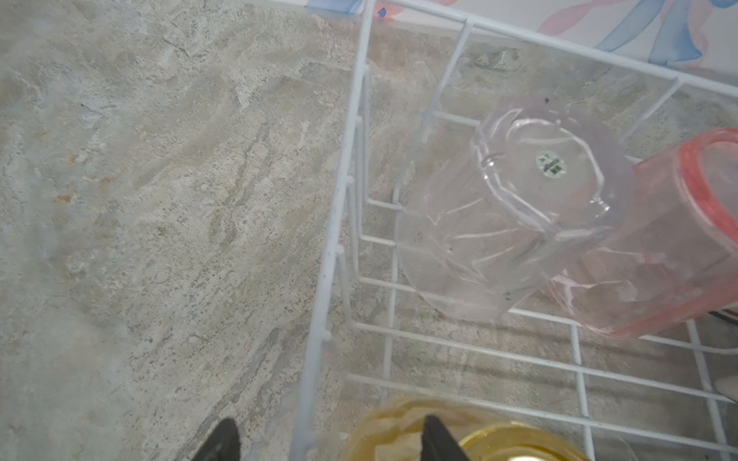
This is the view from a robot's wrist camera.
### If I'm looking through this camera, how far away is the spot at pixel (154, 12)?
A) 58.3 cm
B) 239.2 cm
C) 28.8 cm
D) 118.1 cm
C

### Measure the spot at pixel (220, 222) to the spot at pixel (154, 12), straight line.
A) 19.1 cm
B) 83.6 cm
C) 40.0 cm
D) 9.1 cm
A

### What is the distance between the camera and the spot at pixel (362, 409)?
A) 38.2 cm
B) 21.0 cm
B

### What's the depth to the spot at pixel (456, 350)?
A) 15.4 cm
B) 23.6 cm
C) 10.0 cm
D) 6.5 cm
B

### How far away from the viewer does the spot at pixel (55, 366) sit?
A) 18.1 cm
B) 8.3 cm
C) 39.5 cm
A

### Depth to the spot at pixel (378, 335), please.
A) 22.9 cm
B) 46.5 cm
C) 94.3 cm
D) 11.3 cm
A

